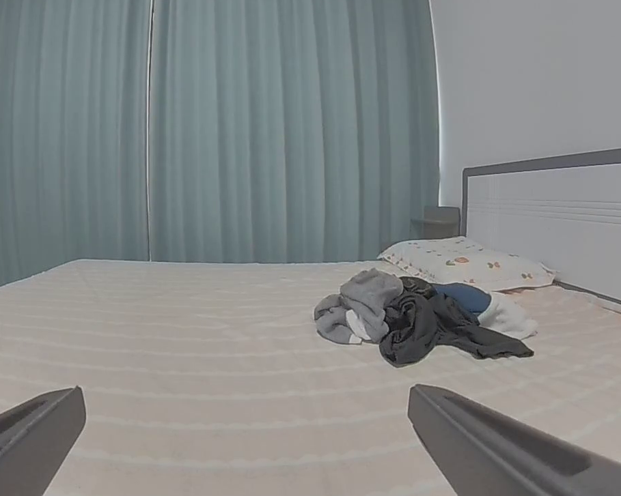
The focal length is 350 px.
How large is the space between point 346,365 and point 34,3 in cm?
267.7

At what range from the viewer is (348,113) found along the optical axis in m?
1.934

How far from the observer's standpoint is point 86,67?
5.418 ft

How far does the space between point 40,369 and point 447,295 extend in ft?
2.939

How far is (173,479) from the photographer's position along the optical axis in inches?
13.43

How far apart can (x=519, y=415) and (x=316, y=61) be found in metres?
1.915

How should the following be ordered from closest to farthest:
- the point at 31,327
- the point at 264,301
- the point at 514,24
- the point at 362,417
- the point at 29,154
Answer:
the point at 362,417
the point at 31,327
the point at 264,301
the point at 514,24
the point at 29,154

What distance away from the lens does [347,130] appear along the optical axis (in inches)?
76.66

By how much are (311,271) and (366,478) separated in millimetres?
1143

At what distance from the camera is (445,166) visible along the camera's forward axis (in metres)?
2.002

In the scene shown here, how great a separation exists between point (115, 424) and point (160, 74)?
6.220ft

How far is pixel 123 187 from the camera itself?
1.795 m

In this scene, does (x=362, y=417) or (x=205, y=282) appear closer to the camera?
(x=362, y=417)

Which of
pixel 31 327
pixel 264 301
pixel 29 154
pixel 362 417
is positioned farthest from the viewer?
pixel 29 154

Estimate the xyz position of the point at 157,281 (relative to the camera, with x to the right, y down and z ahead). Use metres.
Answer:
(-0.560, 0.131, 1.228)

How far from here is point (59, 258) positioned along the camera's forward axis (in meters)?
1.786

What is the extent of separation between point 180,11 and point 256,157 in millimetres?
992

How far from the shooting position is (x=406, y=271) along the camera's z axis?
1.455 m

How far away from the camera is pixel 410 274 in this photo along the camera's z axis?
1.405 metres

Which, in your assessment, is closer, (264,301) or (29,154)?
(264,301)

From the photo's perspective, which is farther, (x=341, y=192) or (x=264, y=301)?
(x=341, y=192)

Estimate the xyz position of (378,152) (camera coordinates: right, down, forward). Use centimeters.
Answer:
(39.7, -54.0, 200.3)

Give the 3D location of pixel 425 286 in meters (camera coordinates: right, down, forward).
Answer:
(0.295, 0.099, 0.909)
